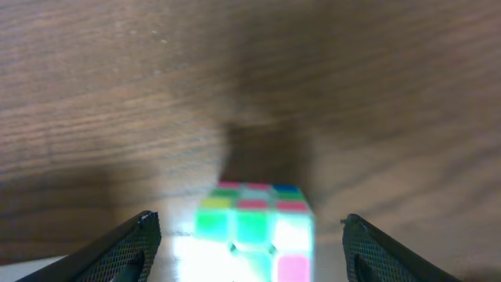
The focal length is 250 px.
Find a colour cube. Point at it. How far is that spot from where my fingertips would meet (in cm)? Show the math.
Where the fingertips would meet: pixel (247, 233), depth ≈ 9.5 cm
Colour cube: pixel (254, 222), depth ≈ 11.9 cm
Forward = object depth − fingertip depth = 11.9 − 9.5 = 2.4 cm
Right of the fingertips ≈ 0.3 cm
Down from the fingertips ≈ 0.4 cm
Straight-line distance = √(forward² + right² + down²) = √(2.4² + 0.3² + 0.4²) = 2.5 cm
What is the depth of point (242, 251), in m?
0.12
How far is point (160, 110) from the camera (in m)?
0.18
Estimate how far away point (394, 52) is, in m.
0.17
